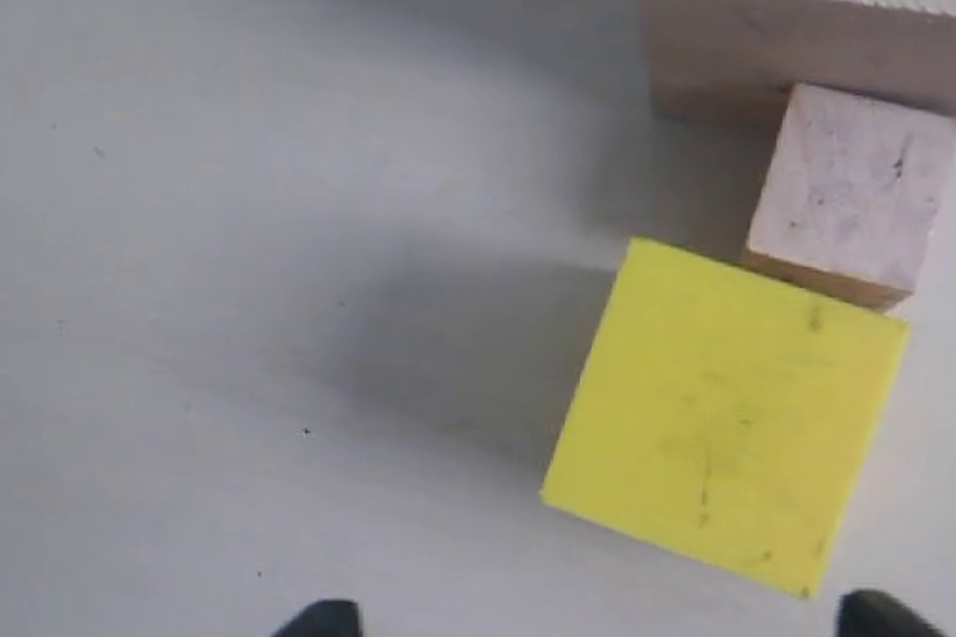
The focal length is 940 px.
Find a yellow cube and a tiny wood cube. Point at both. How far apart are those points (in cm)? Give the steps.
Yellow cube: pixel (729, 403), depth ≈ 19.4 cm
Tiny wood cube: pixel (861, 168), depth ≈ 21.2 cm
Difference in the image plane ≈ 6.2 cm
Depth difference = 21.2 − 19.4 = 1.8 cm
Total distance = √(difference in the image plane² + depth difference²) = √(6.2² + 1.8²) = 6.5 cm
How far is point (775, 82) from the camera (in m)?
0.218
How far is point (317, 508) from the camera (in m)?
0.270
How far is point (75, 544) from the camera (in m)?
0.280
